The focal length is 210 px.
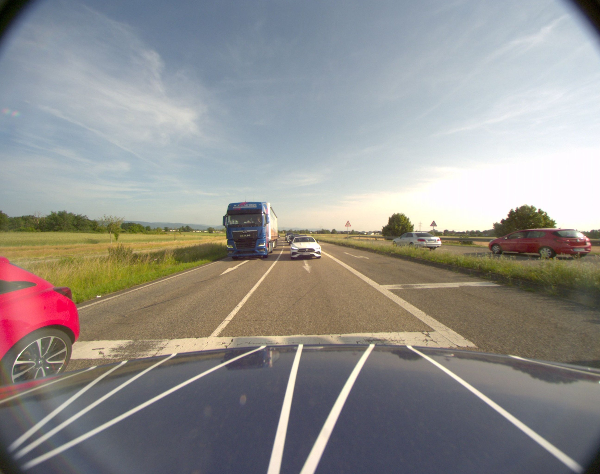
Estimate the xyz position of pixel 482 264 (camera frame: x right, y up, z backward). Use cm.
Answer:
(634, -88, -737)

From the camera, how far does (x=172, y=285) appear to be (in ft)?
24.7

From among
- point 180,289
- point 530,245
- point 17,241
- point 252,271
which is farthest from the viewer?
point 17,241

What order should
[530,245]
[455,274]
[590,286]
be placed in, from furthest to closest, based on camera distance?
[530,245], [455,274], [590,286]

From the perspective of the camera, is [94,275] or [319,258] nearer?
[94,275]

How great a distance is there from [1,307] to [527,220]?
3616cm

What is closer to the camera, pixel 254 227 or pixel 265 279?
pixel 265 279

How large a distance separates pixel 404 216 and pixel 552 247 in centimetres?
3144

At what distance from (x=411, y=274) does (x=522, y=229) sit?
26.7 meters

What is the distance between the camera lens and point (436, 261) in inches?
376

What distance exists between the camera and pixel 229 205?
529 inches

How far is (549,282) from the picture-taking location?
5.07 m

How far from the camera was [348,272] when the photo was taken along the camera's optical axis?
875 centimetres

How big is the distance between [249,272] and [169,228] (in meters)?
40.9

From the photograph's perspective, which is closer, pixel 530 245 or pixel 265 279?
pixel 265 279

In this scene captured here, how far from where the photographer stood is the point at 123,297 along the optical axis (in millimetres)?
6069

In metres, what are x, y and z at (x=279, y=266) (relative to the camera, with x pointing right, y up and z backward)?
(-1.12, -1.40, -10.85)

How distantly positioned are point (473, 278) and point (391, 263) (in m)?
4.20

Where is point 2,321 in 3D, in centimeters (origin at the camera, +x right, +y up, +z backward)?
(-271, -74, -191)

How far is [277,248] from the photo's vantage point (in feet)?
80.9

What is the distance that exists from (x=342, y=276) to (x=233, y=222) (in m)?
8.61

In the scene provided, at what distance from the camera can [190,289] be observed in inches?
269

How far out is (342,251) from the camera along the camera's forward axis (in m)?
17.9
